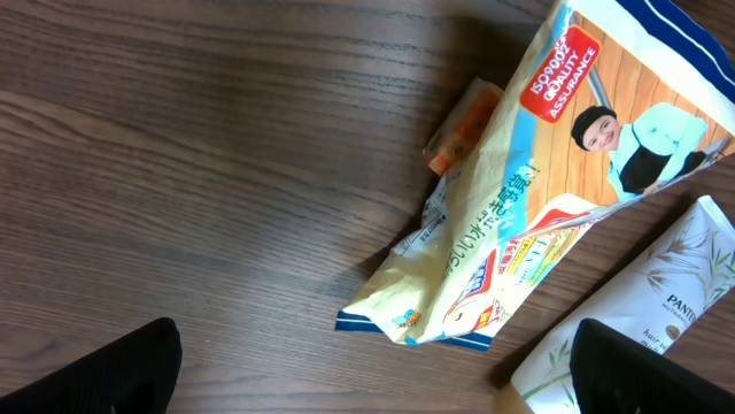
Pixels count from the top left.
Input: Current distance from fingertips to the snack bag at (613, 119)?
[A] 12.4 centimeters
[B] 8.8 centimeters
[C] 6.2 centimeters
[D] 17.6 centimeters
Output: A
